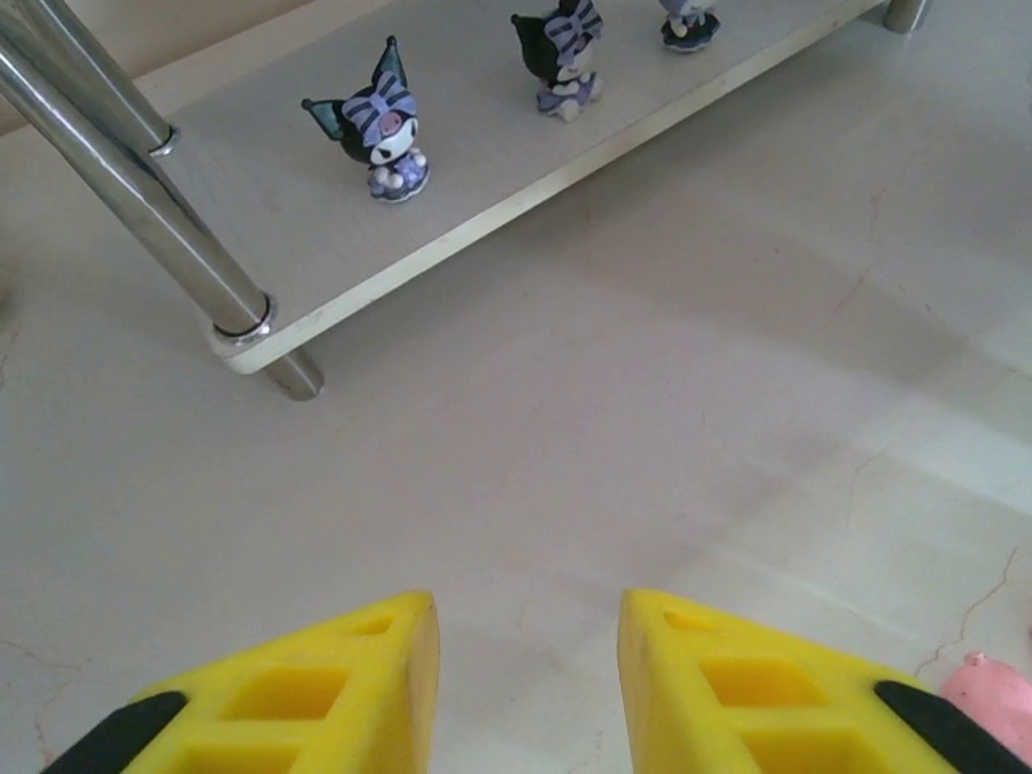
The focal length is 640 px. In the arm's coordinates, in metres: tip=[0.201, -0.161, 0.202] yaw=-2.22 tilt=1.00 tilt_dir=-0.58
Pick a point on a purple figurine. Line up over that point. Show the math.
Purple figurine: pixel (689, 28)
Going straight down, the gripper lands at: (579, 714)
Gap right in the picture ≈ 0.079 m
Gap up in the picture ≈ 0.313 m
Picture right, in the arm's axes = (cos(yaw), sin(yaw)) = (cos(-2.22), sin(-2.22)) = (-0.605, -0.797)
Picture up, in the arm's axes = (-sin(yaw), cos(yaw)) = (0.797, -0.605)
Move = gap right × picture right + gap up × picture up = 0.079 × (-0.605, -0.797) + 0.313 × (0.797, -0.605) = (0.202, -0.252) m
Target = tip + move = (0.201, -0.161) + (0.202, -0.252) = (0.403, -0.413) m
Length of the move = √(0.202² + (-0.252)²) = 0.323 m
Already lined up (within 0.02 m)? 0.323 ≥ 0.02, so no
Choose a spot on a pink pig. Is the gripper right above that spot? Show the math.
Pink pig: pixel (987, 689)
Going straight down, the gripper lands at: (579, 714)
Gap right in the picture ≈ 0.144 m
Gap up in the picture ≈ 0.004 m
Picture right, in the arm's axes = (cos(yaw), sin(yaw)) = (cos(-2.22), sin(-2.22)) = (-0.605, -0.797)
Picture up, in the arm's axes = (-sin(yaw), cos(yaw)) = (0.797, -0.605)
Move = gap right × picture right + gap up × picture up = 0.144 × (-0.605, -0.797) + 0.004 × (0.797, -0.605) = (-0.084, -0.117) m
Target = tip + move = (0.201, -0.161) + (-0.084, -0.117) = (0.117, -0.278) m
Length of the move = √((-0.084)² + (-0.117)²) = 0.144 m
Lined up (within 0.02 m)? 0.144 ≥ 0.02, so no
